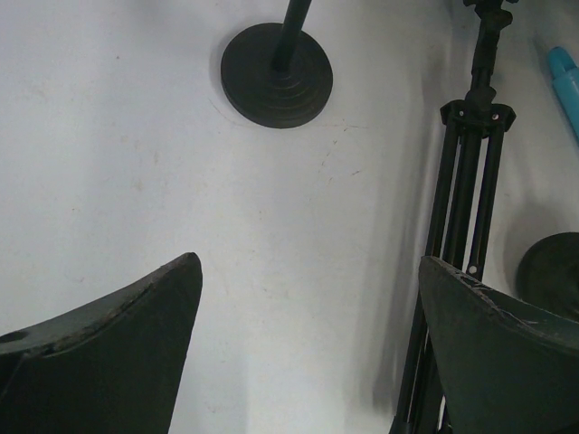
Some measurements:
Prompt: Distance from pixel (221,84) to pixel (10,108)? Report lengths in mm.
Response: 183 mm

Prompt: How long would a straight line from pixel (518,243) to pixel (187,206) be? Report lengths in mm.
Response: 342 mm

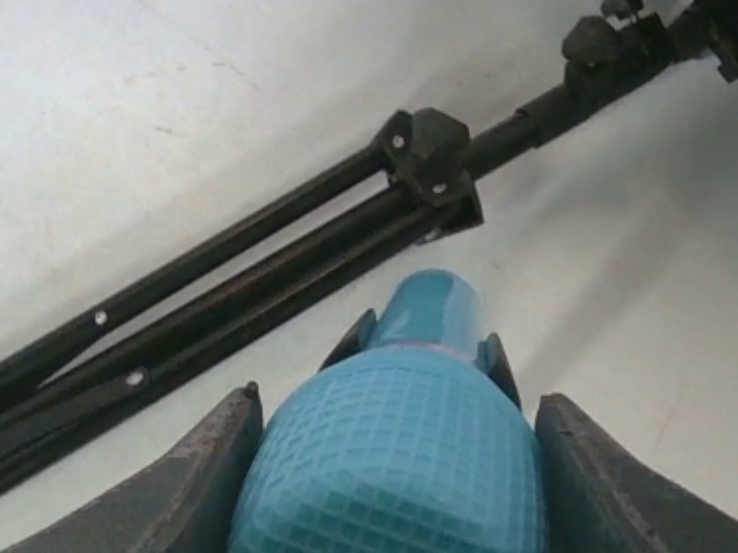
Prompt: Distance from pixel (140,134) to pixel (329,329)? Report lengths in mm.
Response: 140 mm

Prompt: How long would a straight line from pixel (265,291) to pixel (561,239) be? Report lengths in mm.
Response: 159 mm

